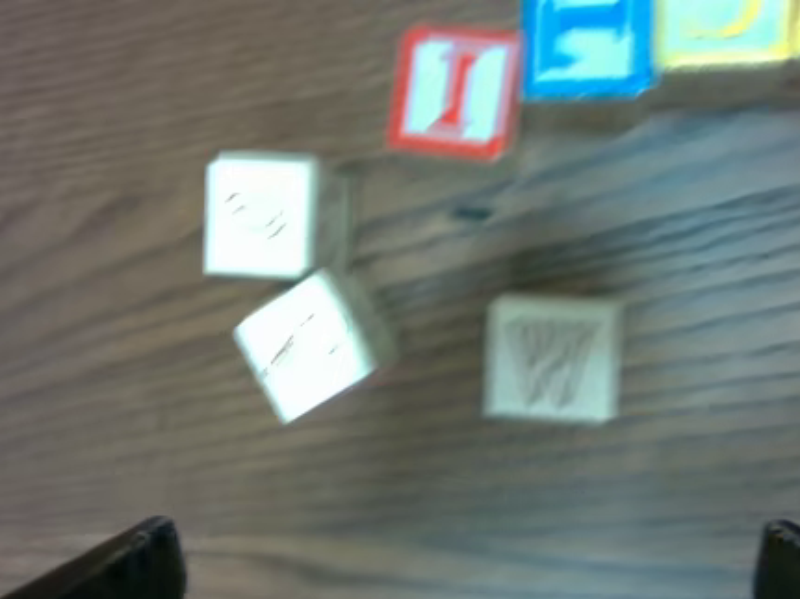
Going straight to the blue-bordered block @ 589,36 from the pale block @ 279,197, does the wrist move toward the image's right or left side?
right
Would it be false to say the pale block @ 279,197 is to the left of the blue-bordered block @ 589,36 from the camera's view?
no
